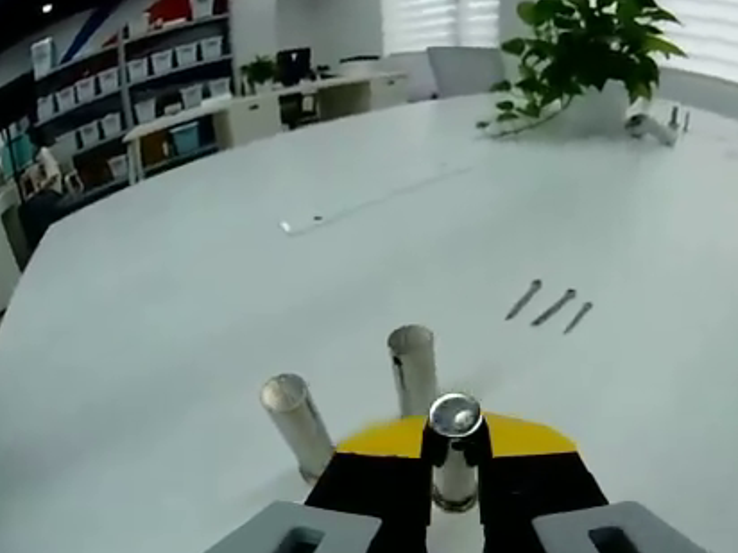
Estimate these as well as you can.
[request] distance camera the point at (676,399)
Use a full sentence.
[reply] The distance from the camera to the point at (676,399) is 16.0 cm.
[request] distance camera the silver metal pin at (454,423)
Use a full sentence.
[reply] The distance from the camera to the silver metal pin at (454,423) is 9.3 cm.
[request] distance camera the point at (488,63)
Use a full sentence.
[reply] The distance from the camera to the point at (488,63) is 128.9 cm.
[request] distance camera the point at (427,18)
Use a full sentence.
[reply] The distance from the camera to the point at (427,18) is 302.9 cm.
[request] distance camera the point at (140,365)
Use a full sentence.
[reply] The distance from the camera to the point at (140,365) is 25.8 cm.
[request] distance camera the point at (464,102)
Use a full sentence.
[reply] The distance from the camera to the point at (464,102) is 109.5 cm.
